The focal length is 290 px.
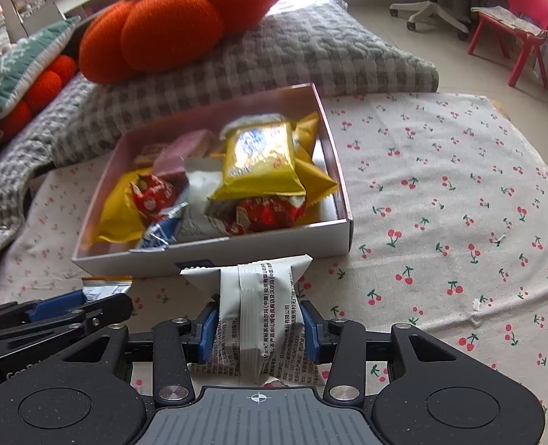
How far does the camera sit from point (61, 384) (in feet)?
0.153

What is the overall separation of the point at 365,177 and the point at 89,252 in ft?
0.924

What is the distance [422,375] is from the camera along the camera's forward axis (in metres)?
0.057

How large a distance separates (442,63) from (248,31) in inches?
41.95

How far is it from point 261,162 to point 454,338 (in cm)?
19.0

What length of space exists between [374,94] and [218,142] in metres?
0.213

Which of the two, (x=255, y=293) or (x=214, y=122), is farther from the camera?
(x=214, y=122)

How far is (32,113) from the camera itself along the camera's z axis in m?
0.496

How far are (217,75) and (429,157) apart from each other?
284 mm

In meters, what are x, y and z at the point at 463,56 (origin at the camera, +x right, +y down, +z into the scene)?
(0.914, -0.804, 1.009)

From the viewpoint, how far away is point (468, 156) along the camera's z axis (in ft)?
0.861

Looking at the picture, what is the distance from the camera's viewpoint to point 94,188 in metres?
0.360

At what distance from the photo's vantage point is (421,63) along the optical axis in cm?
33.0

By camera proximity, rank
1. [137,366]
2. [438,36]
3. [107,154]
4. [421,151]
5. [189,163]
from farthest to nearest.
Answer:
[438,36], [107,154], [421,151], [189,163], [137,366]

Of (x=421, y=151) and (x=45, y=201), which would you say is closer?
(x=421, y=151)

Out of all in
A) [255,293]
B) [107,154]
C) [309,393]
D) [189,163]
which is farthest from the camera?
[107,154]

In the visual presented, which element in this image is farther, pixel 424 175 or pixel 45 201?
pixel 45 201

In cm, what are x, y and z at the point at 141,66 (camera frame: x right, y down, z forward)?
(-17.5, -21.3, 32.3)

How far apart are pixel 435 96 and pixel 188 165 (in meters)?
0.334

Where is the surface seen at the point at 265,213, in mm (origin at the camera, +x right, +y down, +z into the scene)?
(-6, -6, 205)

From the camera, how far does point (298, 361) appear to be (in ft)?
0.357

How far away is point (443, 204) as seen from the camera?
235mm

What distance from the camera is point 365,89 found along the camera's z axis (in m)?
0.351
